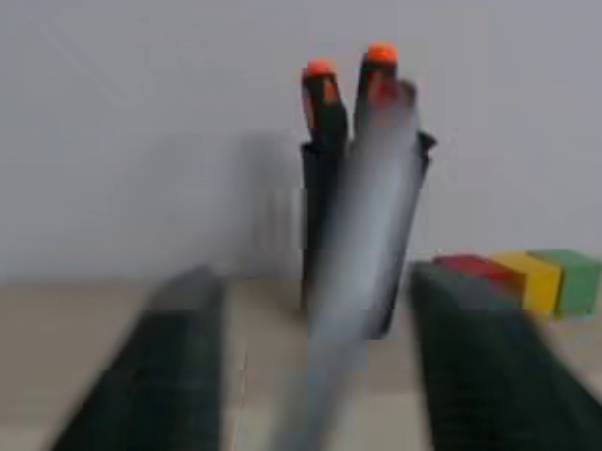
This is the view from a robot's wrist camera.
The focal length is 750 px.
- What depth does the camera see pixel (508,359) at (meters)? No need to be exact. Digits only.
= 0.07
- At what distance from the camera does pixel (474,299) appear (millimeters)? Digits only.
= 85
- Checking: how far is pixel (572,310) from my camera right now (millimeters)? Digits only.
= 574
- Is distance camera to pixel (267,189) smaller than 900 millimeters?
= Yes.
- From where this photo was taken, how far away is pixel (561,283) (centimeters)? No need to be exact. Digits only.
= 56
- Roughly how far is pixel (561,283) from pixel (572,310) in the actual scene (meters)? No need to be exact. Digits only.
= 0.03
